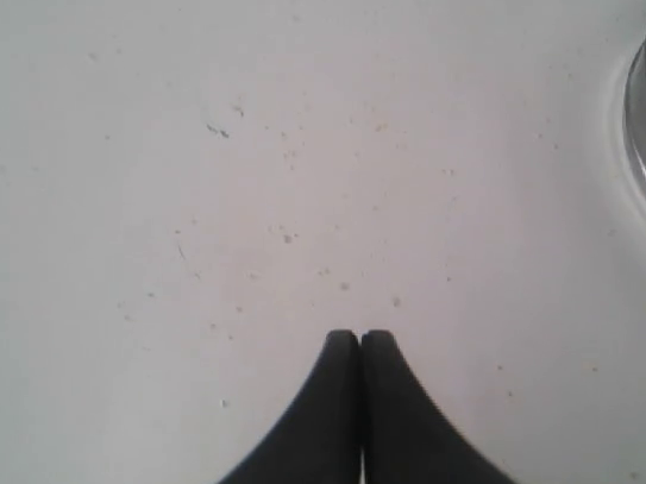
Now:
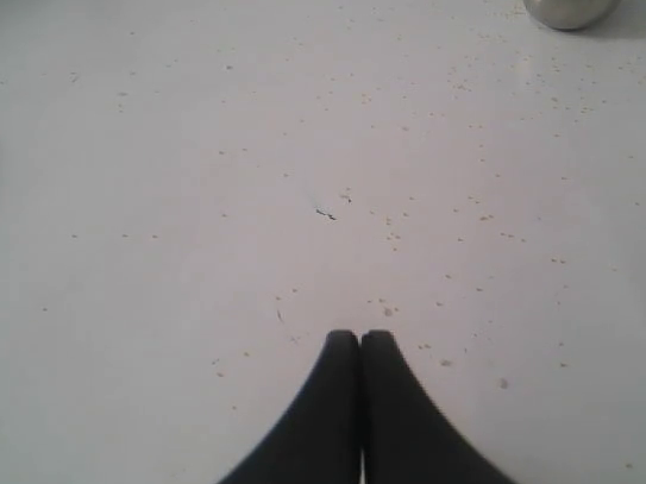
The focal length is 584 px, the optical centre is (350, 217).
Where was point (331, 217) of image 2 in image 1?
[224, 133]
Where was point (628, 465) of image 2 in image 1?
[499, 365]
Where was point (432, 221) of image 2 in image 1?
[328, 135]
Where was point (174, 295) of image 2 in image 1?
[65, 236]
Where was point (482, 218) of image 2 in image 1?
[377, 128]
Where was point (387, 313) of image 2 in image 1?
[287, 240]
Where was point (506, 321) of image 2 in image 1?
[399, 239]
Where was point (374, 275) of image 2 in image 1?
[272, 199]
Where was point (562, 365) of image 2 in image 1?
[448, 278]
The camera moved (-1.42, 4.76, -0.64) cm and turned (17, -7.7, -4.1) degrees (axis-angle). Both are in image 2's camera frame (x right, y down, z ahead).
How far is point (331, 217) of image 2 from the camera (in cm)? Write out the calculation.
Same point in image 1: (224, 133)
Lens distortion: small
With the camera's turn undone = (224, 133) rotated by (-17, 7.7, 4.1) degrees = (305, 302)
Shift in y = 302 - 217 = 85 px
Pixels from centre = 302 - 217 = 85 px
Depth = (focal length × move down - pixels from centre × move ahead) / shift = (584 × 4.76 - 85 × (-0.64)) / 85 = (2779.84 - (-54.4)) / 85 = 2834.24 / 85 = 33.3 cm
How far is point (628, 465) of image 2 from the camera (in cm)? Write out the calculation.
Same point in image 1: (499, 365)
Lens distortion: small
With the camera's turn undone = (499, 365) rotated by (-17, 7.7, 4.1) degrees = (594, 600)
Shift in y = 600 - 465 = 135 px
Pixels from centre = 600 - 217 = 383 px
Depth = (focal length × move down - pixels from centre × move ahead) / shift = (584 × 4.76 - 383 × (-0.64)) / 135 = (2779.84 - (-245.12)) / 135 = 3024.96 / 135 = 22.4 cm
